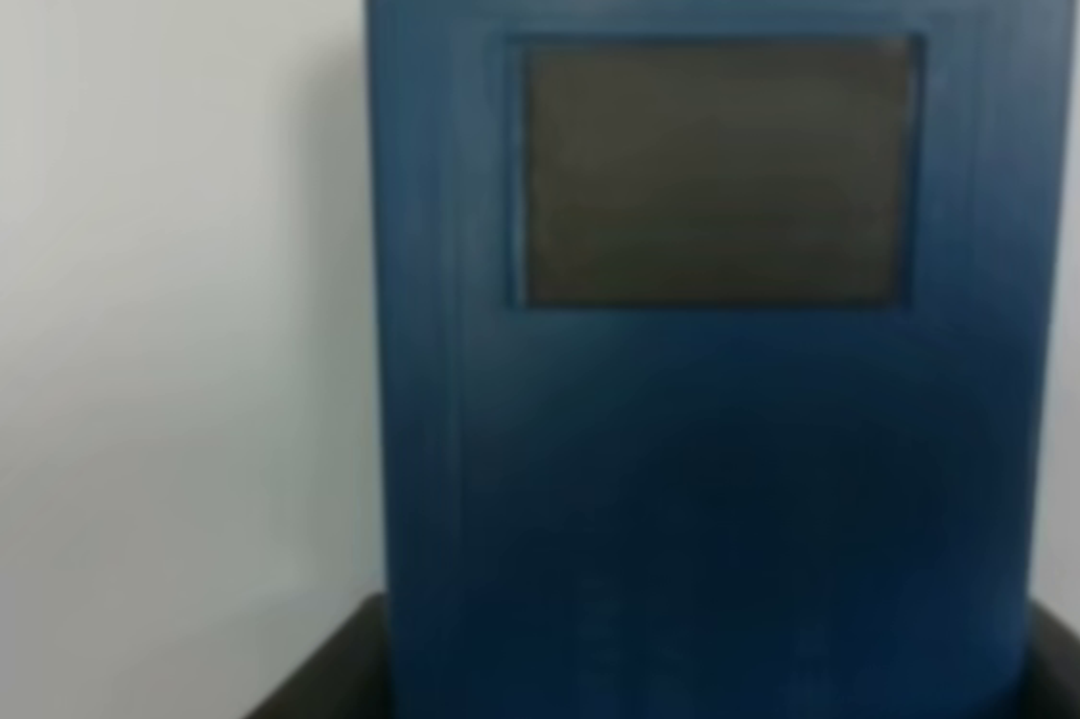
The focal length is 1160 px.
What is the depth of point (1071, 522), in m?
0.128
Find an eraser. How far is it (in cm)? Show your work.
Location: (720, 453)
Edge pixels: (382, 416), (1040, 416)
Size in pixels = 1040 - 382 = 658 px
Physical size: about 5.2 cm
Distance = focal length * physical size / size in pixels = 1160 * 5.2 / 658 = 9.2 cm
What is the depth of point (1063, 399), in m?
0.126
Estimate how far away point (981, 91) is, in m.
0.087
